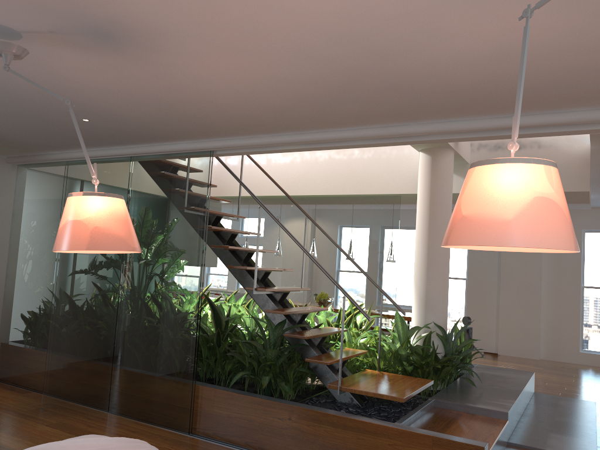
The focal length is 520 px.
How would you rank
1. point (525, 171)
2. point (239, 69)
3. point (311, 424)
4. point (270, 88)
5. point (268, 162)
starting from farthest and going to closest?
point (268, 162)
point (311, 424)
point (270, 88)
point (239, 69)
point (525, 171)

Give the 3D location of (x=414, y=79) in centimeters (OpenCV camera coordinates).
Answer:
(57, -73, 259)

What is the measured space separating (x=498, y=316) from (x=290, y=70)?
27.5 feet

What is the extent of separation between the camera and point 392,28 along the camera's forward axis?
2059 millimetres

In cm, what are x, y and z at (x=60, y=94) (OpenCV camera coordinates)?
(-148, -81, 321)

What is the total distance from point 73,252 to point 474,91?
6.94 ft

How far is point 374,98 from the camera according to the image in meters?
2.91

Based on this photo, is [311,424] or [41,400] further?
[41,400]

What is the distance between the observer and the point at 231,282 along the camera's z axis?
708cm

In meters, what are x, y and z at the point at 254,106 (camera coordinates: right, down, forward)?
(-0.28, -0.73, 3.21)

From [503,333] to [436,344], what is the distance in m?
5.41

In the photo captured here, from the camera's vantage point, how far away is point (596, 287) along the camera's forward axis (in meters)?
9.01

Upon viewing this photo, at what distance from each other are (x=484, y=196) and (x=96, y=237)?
146cm

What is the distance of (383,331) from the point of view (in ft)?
19.6

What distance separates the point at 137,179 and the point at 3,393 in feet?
8.04

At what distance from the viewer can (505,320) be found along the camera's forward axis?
9491mm

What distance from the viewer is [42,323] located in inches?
203

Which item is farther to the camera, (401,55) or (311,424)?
(311,424)

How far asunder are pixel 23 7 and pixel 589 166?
485 centimetres

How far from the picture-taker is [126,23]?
2.16 metres

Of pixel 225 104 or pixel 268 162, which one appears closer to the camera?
pixel 225 104

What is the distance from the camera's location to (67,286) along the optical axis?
4977mm

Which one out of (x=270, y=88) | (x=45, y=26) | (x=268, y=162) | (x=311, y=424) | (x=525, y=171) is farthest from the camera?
(x=268, y=162)
